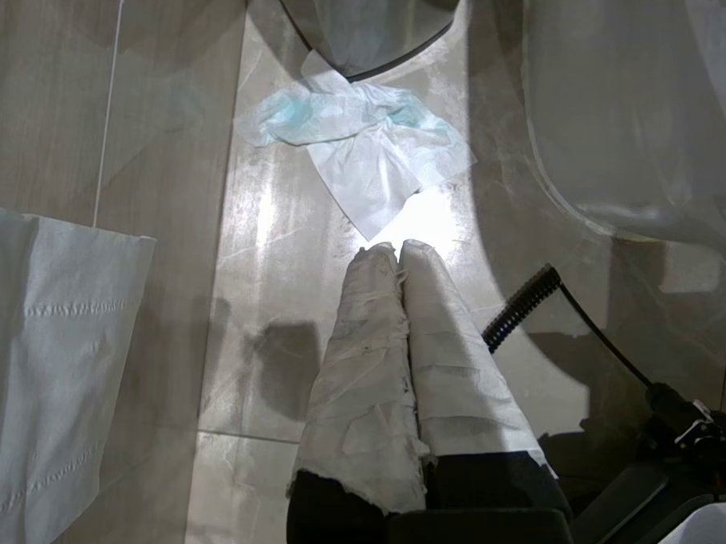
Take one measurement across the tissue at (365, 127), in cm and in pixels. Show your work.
Physical size ≈ 13.9 cm
Opposite edges: (323, 180), (398, 88)
Size in the image = √((398 - 323)² + (180 - 88)²) = 119 px
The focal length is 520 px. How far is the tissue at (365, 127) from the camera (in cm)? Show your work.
Depth = focal length · physical size / size in the image = 520 · 13.9 / 119 = 60.7 cm
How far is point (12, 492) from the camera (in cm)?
13.7
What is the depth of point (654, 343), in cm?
61.2
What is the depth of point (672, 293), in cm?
61.3
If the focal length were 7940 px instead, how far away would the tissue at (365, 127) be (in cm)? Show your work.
Depth = focal length · physical size / size in the image = 7940 · 13.9 / 119 = 927.4 cm
